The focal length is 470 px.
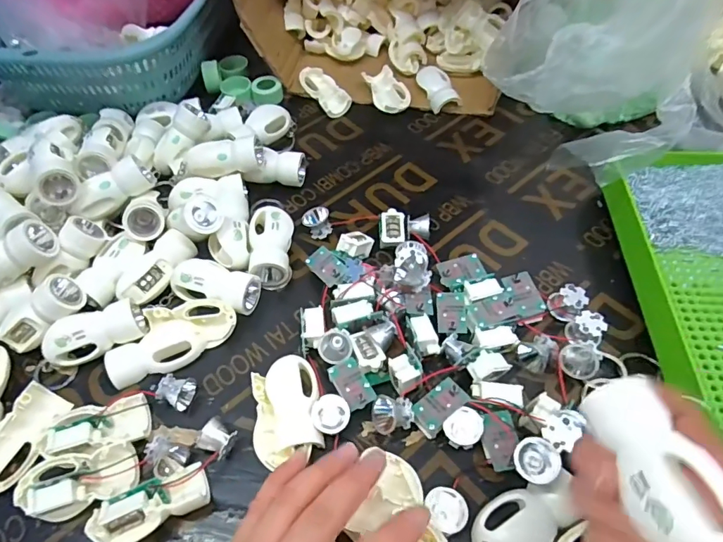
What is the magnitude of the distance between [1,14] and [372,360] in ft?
1.654

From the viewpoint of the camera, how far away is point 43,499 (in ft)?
0.833

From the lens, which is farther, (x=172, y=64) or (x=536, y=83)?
(x=172, y=64)

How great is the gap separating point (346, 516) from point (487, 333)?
0.158 meters

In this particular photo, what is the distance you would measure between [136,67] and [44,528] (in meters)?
0.373

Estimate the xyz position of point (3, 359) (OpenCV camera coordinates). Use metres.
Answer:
(-0.250, 0.062, 0.313)

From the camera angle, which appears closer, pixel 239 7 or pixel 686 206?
pixel 686 206

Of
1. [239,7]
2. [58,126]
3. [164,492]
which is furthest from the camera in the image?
[239,7]

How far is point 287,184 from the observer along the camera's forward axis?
420 millimetres

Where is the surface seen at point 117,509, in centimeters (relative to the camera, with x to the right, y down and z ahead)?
(-13.5, 13.2, 25.2)

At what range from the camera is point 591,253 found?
1.260 feet

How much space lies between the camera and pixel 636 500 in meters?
0.175

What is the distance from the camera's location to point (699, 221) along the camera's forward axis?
0.371m

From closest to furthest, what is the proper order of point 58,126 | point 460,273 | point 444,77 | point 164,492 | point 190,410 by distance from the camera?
1. point 164,492
2. point 190,410
3. point 460,273
4. point 58,126
5. point 444,77

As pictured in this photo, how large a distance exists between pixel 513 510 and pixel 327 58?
1.554 feet

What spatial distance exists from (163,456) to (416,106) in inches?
15.62

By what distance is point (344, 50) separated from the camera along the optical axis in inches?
19.92

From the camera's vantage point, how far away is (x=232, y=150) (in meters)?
0.384

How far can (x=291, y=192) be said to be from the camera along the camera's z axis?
1.401ft

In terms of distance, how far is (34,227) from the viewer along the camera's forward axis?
313 mm

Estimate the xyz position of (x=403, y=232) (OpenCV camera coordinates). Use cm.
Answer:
(3.2, -3.1, 37.9)

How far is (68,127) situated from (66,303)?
0.187 meters

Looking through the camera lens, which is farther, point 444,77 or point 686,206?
point 444,77
